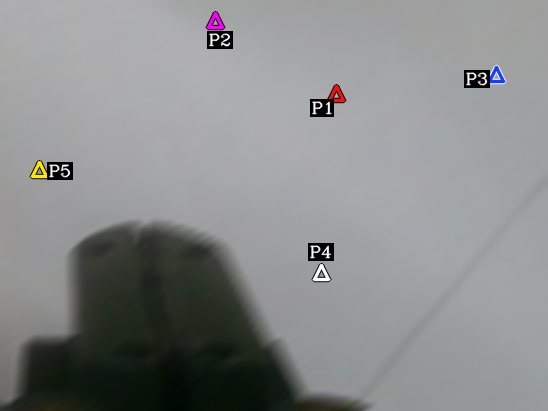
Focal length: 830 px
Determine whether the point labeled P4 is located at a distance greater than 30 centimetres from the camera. no
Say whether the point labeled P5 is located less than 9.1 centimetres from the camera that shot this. no
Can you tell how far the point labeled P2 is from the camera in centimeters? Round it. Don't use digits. fifteen centimetres
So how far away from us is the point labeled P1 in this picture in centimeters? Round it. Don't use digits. fifteen centimetres
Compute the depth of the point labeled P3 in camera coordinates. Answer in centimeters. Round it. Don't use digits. sixteen centimetres
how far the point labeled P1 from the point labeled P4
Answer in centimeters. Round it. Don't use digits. four centimetres
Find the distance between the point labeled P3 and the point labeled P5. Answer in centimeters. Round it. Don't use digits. eight centimetres
